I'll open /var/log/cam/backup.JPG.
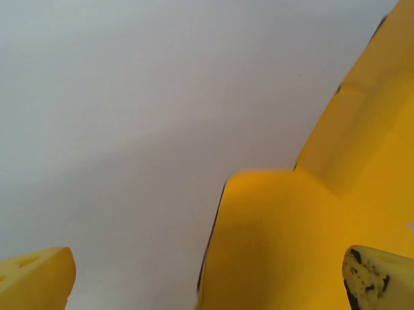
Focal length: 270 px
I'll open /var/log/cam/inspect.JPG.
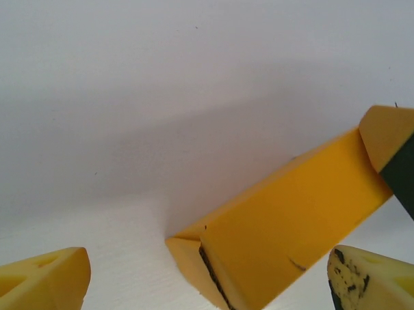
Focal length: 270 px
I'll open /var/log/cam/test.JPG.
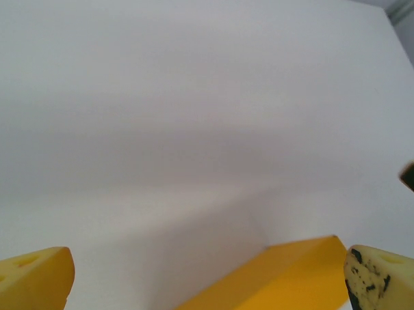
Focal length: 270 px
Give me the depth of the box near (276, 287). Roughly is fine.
20 cm, roughly.
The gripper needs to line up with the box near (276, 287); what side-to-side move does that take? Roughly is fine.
Probably 5 cm to the right.
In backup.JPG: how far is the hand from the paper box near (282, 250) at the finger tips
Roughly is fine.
I estimate 13 cm.
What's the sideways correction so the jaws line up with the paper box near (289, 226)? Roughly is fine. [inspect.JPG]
Just about 4 cm to the right.
